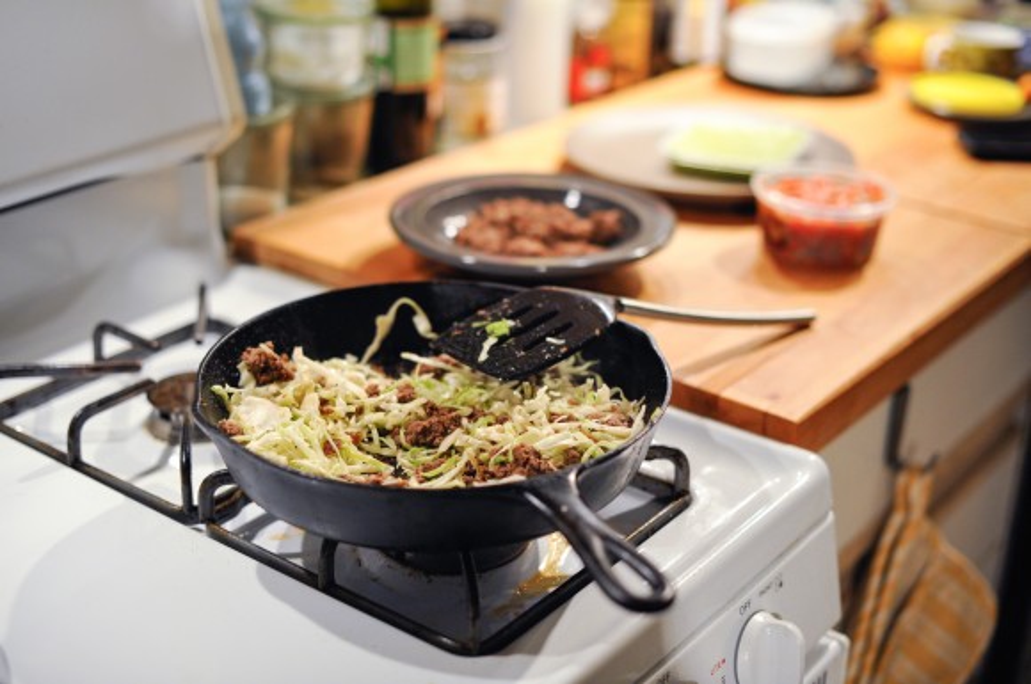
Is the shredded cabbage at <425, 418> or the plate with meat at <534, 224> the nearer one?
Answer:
The shredded cabbage.
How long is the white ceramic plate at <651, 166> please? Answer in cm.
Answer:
25.5 cm.
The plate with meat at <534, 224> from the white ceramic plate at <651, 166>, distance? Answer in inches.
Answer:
9.8 in.
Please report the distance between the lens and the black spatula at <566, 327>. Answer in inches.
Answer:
46.8 in.
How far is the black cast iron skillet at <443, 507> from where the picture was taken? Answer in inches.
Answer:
39.4 in.
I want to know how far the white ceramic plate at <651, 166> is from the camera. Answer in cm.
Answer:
165.7 cm.
